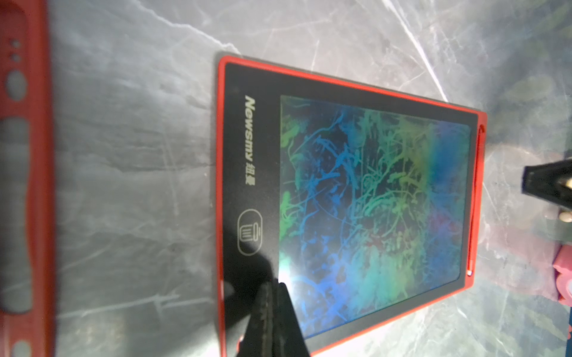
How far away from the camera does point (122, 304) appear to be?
0.258 ft

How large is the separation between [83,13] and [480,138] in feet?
0.86

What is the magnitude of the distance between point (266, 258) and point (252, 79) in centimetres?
7.9

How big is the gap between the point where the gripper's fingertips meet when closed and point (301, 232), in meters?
0.03

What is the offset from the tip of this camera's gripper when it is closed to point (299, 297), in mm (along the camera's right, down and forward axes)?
(10, 9, 11)

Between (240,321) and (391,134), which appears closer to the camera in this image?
(240,321)

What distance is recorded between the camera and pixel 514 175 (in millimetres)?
200

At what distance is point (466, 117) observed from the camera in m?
0.16

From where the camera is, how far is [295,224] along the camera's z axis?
102 millimetres

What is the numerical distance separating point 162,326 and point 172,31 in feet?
0.37

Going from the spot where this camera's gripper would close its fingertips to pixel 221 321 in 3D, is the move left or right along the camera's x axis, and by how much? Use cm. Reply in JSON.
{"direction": "left", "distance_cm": 2.7}

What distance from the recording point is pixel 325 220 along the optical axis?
0.359ft

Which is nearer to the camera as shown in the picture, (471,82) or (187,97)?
(187,97)

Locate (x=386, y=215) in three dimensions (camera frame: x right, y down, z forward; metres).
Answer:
(0.069, 0.022, 0.129)

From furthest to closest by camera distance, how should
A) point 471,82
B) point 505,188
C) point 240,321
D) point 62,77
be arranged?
1. point 505,188
2. point 471,82
3. point 240,321
4. point 62,77

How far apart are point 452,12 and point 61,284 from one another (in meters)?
0.26

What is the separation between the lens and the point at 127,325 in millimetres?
80

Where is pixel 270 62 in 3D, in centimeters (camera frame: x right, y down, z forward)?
(-0.5, -5.2, 9.5)

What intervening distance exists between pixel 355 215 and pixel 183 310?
9.8 centimetres

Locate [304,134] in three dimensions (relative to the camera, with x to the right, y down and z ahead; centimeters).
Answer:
(1.2, -2.1, 10.1)

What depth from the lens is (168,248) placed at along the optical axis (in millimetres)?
84

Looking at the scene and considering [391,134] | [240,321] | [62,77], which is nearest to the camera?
[62,77]

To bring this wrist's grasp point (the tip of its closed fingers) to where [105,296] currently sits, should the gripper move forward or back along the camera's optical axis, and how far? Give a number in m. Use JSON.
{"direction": "back", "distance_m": 0.019}

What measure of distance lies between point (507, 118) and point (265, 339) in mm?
271

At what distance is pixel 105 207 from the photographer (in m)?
0.07

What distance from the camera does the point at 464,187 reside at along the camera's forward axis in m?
0.17

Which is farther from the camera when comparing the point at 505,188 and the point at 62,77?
the point at 505,188
